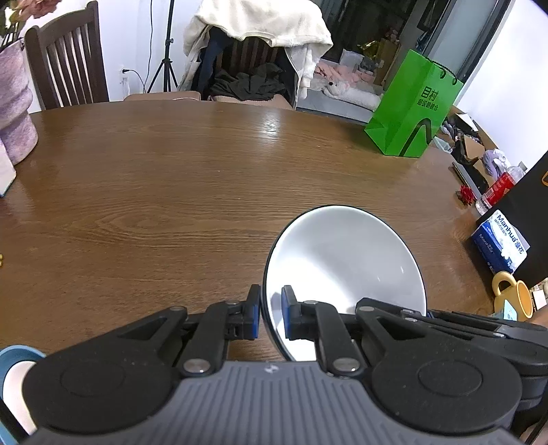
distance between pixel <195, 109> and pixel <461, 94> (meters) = 2.79
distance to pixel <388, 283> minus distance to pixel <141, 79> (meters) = -1.07
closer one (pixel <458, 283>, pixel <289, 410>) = pixel <289, 410>
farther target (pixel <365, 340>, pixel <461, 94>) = pixel <461, 94>
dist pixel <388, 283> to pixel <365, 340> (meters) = 0.11
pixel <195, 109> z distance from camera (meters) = 0.50
